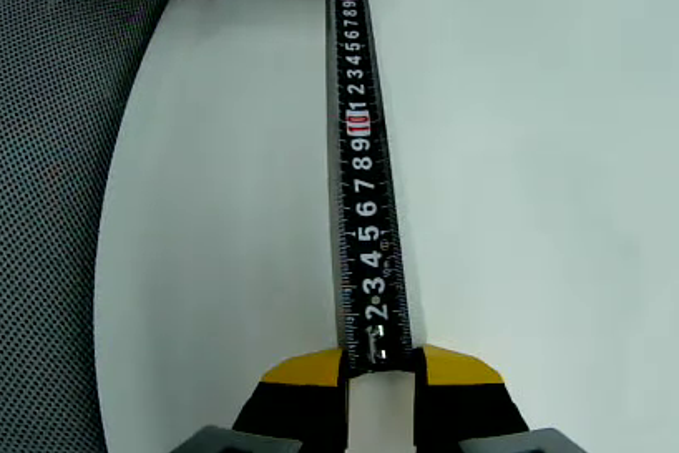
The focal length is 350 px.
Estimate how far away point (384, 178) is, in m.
0.13
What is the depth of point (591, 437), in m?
0.10
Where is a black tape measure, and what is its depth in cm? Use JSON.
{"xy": [372, 299], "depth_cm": 11.3}
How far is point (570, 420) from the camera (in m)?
0.11
